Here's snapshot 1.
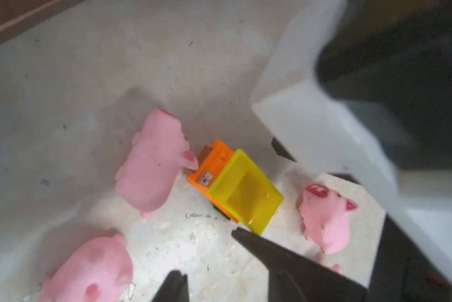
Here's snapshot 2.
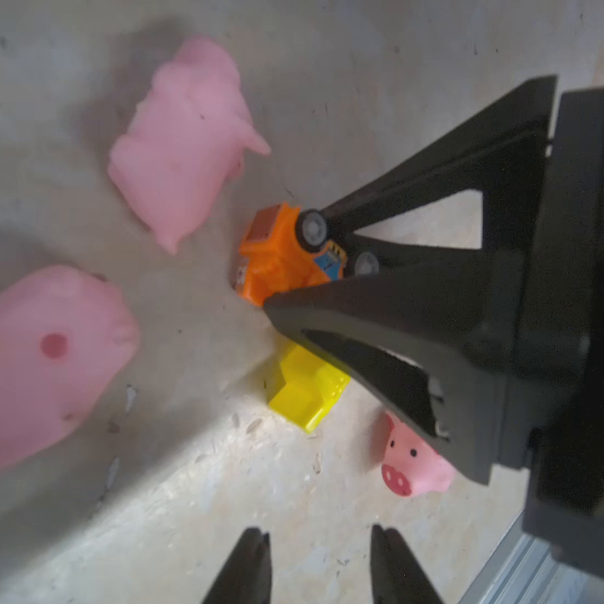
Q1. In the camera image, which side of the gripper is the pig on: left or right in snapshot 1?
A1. left

